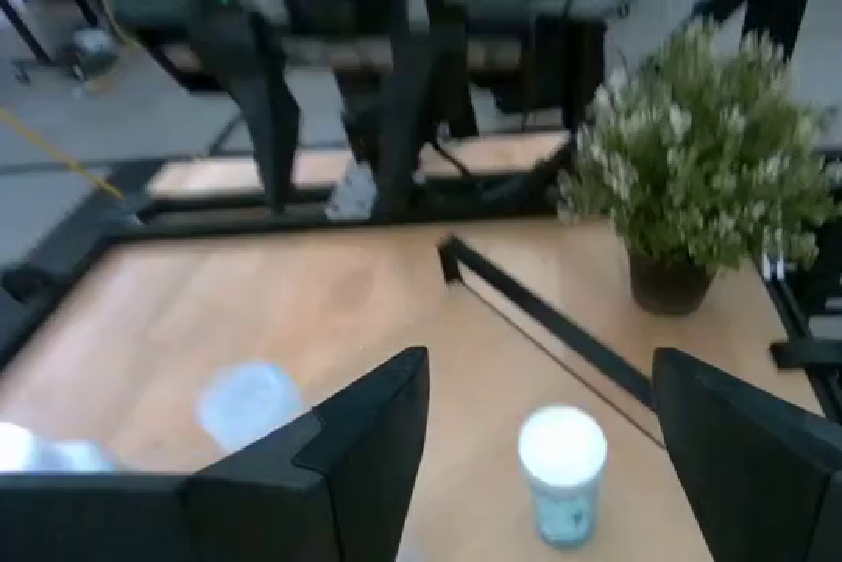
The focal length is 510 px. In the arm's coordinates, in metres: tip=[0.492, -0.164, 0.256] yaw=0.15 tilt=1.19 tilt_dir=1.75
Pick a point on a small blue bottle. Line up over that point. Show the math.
Small blue bottle: pixel (560, 472)
Spot straight below the gripper: (542, 489)
Offset right in the picture ≈ 0.005 m
Offset up in the picture ≈ 0.004 m
Picture right, in the arm's axes = (cos(yaw), sin(yaw)) = (cos(0.15), sin(0.15)) = (0.989, 0.149)
Picture up, in the arm's axes = (-sin(yaw), cos(yaw)) = (-0.149, 0.989)
Move = offset right · picture right + offset up · picture up = 0.005 · (0.989, 0.149) + 0.004 · (-0.149, 0.989) = (0.004, 0.005) m
New position = tip + move = (0.492, -0.164) + (0.004, 0.005) = (0.496, -0.159) m
Distance to move = √(0.004² + 0.005²) = 0.006 m
Lined up to begin with (within 0.02 m)? 0.006 < 0.02, so yes
